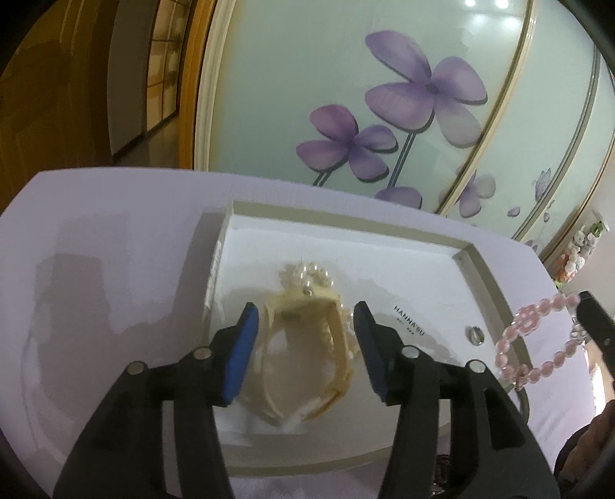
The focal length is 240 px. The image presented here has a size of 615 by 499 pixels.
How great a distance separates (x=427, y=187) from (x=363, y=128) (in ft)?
1.030

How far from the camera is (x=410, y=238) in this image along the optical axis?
24.0 cm

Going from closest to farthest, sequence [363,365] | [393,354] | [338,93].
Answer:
[393,354] < [363,365] < [338,93]

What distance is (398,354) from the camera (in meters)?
0.075

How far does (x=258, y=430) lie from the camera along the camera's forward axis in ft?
0.324

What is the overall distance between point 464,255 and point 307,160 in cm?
46.8

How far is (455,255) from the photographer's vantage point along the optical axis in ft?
0.870

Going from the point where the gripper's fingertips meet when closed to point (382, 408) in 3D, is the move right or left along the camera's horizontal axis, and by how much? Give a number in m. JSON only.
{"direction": "right", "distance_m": 0.049}

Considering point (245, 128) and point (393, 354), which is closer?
point (393, 354)

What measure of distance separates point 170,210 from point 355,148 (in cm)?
52.5

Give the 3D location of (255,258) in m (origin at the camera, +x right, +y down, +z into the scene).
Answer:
(-0.041, 0.007, 0.183)

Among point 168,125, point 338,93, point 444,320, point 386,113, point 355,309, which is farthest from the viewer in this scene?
point 168,125

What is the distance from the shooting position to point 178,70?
78.26 inches

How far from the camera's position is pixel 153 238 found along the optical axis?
0.169 metres

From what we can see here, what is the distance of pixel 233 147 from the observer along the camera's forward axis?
547 millimetres

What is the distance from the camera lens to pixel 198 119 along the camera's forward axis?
1.501ft

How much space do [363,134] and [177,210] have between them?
521 mm

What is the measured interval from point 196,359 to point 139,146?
256.0cm

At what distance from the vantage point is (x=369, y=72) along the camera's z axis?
427 millimetres

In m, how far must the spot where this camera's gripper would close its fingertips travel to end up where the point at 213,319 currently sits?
0.057

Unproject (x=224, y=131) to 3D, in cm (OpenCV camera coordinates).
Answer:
(-20.6, -29.6, 51.0)

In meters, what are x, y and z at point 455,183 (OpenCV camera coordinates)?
(0.520, -0.235, 0.683)

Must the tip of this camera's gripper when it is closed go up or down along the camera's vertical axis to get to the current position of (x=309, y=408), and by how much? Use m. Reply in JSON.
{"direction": "down", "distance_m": 0.057}

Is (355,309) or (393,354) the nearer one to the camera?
(393,354)

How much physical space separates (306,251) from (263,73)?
0.463 meters

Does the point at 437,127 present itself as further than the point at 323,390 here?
Yes

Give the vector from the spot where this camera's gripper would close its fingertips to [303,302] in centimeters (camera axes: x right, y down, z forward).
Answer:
(-0.2, -0.5, 0.4)
